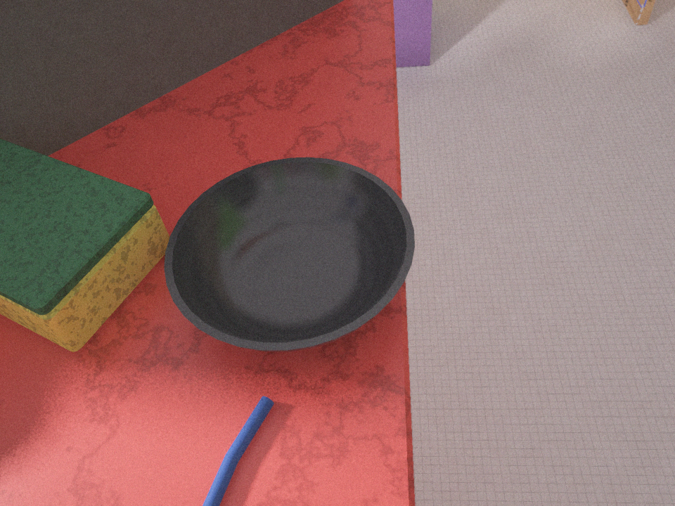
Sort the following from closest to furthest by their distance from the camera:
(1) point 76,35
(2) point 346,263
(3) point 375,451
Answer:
(3) point 375,451, (2) point 346,263, (1) point 76,35

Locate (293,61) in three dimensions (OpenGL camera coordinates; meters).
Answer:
(-0.026, 0.114, -0.346)

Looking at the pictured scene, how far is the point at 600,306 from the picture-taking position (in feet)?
3.56

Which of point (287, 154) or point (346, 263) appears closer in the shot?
point (346, 263)

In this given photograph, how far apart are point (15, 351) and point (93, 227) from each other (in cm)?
5.9

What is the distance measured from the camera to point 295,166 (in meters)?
0.25

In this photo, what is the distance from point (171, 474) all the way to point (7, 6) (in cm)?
21.4

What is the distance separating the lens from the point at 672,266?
3.696 feet

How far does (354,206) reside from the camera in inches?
9.71

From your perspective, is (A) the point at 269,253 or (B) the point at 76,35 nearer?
(A) the point at 269,253

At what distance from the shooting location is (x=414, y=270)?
3.852 ft

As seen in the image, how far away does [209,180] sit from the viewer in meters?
0.29

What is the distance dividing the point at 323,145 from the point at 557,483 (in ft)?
2.62

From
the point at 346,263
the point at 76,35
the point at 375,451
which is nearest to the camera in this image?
the point at 375,451

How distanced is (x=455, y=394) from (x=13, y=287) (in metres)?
0.88

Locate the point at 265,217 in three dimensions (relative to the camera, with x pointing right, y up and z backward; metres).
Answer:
(-0.031, 0.015, -0.254)

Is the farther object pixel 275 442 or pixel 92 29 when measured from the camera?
pixel 92 29

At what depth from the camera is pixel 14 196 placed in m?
0.24

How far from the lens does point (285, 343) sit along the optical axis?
0.19m

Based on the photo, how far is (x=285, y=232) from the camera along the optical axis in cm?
25.4

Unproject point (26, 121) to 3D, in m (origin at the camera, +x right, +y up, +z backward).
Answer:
(-0.155, 0.065, -0.291)

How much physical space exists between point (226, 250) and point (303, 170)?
47 mm

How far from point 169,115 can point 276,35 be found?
0.09 metres
